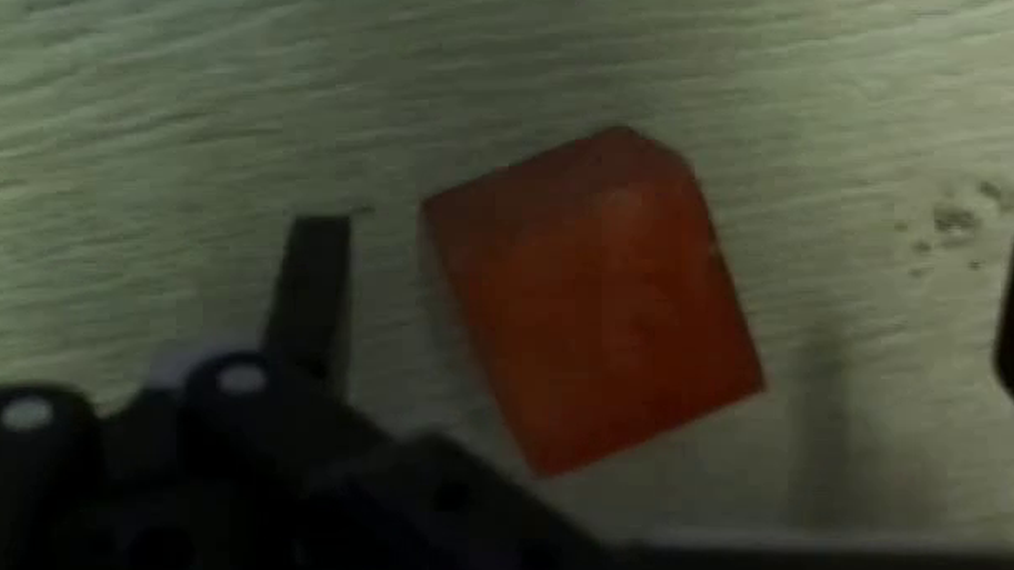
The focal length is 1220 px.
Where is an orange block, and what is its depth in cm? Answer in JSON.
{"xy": [574, 238], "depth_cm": 18.0}
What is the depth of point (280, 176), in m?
0.213
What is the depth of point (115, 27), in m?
0.206
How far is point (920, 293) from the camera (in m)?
0.230
